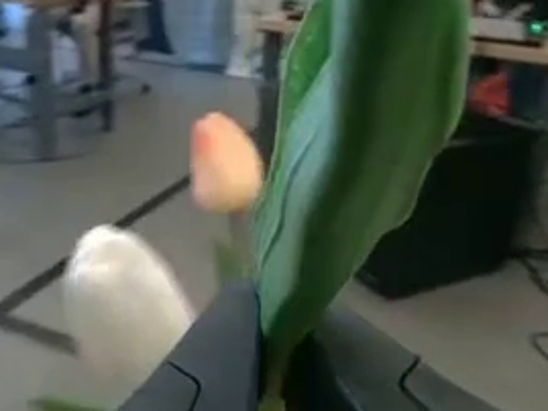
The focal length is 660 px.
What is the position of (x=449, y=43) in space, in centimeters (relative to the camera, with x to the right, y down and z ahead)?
(1.8, -1.7, 7.2)

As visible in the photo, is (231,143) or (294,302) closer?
(294,302)

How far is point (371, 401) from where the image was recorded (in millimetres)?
68

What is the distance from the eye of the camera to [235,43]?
4935mm

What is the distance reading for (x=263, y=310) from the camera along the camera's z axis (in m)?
0.092

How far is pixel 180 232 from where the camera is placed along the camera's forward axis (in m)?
2.667

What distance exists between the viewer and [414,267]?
2.388 meters

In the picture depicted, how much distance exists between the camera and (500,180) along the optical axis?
2.490 metres

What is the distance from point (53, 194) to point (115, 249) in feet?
9.402

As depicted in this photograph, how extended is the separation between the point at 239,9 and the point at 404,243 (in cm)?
306.3

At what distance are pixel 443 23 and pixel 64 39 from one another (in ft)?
12.440

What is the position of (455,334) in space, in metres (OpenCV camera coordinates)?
(0.598, 0.430, 2.271)

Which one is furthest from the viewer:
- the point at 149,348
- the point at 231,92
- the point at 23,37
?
the point at 231,92

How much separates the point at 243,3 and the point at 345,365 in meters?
4.977

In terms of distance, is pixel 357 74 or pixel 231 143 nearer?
pixel 357 74

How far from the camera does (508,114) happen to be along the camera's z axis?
9.288ft

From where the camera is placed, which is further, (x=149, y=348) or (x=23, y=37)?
(x=23, y=37)

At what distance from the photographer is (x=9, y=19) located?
11.086ft

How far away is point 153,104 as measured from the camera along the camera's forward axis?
421.9 cm

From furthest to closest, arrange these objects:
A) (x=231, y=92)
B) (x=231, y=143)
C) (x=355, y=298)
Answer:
(x=231, y=92) > (x=355, y=298) > (x=231, y=143)

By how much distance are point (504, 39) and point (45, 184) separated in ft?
6.660

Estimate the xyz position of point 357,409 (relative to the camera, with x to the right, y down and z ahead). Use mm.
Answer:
(8, 21, 68)

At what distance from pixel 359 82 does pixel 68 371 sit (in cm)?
193.7
